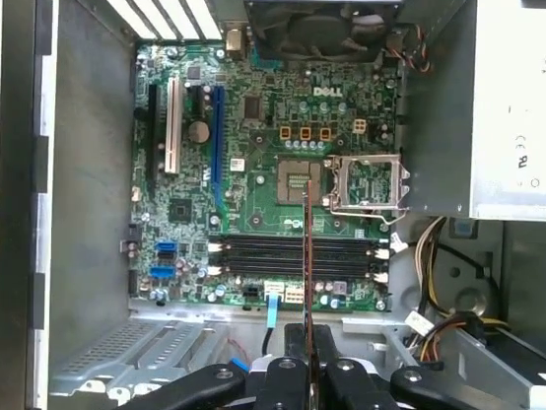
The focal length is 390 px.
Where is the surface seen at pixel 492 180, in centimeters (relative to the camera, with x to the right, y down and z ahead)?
(12.2, -1.3, 21.3)

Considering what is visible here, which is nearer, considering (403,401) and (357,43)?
(403,401)

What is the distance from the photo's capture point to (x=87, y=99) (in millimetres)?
301

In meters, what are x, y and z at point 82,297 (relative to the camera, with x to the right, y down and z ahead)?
(-0.147, 0.071, 0.299)

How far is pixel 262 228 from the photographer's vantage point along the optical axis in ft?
1.199

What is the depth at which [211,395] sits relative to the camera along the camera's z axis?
0.097 meters

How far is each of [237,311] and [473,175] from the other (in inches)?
9.84

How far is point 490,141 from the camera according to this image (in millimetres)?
213

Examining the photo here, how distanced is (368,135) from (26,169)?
0.881ft

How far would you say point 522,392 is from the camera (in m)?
0.215

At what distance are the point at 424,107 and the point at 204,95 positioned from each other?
7.59 inches

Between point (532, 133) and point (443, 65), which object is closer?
point (532, 133)

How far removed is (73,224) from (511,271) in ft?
1.213

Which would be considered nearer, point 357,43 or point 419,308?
point 357,43

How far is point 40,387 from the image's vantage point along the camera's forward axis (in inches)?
8.79

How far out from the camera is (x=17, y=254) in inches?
8.55

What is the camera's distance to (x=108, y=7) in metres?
0.312
